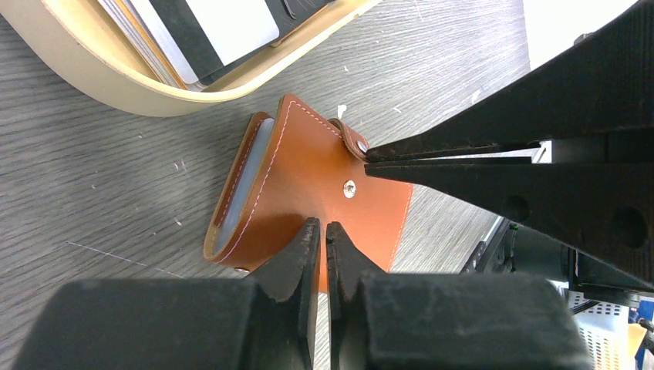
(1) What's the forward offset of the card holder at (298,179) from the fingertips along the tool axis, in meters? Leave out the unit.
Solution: 0.011
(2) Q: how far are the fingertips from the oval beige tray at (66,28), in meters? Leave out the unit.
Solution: 0.108
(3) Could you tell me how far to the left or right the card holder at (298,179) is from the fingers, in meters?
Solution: left 0.009
